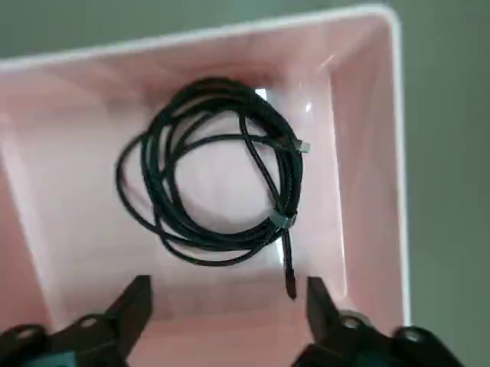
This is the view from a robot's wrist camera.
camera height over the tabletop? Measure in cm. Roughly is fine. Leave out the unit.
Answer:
27
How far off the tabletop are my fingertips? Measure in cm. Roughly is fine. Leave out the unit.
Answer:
12
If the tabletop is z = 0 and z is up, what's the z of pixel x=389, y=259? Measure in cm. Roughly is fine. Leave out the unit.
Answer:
8
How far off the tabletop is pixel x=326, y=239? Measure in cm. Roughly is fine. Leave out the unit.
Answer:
0
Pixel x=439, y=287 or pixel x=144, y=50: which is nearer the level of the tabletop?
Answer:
pixel x=439, y=287
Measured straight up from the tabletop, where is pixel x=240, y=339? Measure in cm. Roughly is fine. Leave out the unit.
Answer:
3
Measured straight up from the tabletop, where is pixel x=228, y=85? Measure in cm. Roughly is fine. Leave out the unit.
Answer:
2
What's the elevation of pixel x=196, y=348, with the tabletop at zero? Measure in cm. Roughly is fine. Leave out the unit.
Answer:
4
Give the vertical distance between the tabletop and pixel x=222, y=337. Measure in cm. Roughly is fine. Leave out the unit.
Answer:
3
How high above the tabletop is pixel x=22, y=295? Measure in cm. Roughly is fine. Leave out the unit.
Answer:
2
